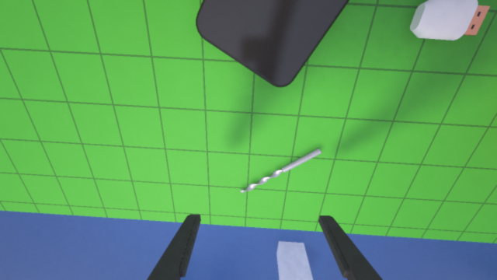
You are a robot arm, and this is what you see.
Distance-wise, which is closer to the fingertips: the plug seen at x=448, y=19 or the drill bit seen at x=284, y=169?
the drill bit
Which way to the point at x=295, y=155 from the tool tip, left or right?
right
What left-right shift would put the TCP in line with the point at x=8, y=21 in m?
left 0.162 meters
